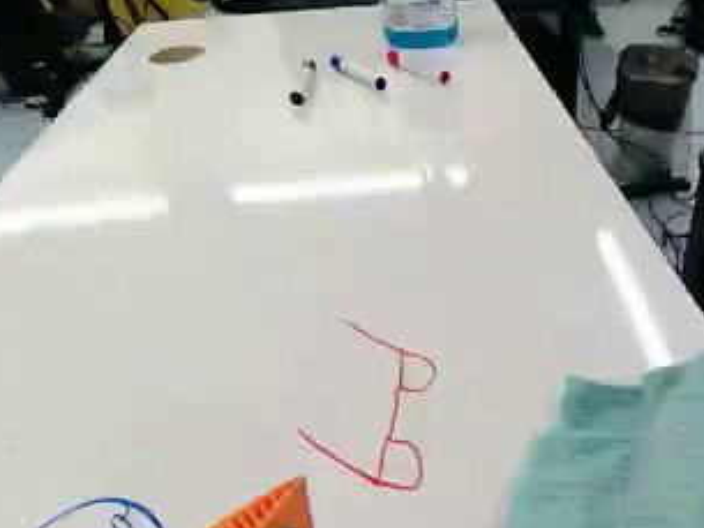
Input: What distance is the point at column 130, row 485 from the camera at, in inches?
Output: roughly 13.1 in
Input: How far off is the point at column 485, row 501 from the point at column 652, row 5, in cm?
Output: roughly 468.6 cm
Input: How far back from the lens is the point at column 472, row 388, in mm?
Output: roughly 336 mm
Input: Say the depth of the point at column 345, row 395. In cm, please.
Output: roughly 35.6 cm
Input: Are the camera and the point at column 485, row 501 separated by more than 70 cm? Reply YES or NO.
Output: NO
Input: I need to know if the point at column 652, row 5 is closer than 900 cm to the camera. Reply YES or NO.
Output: YES
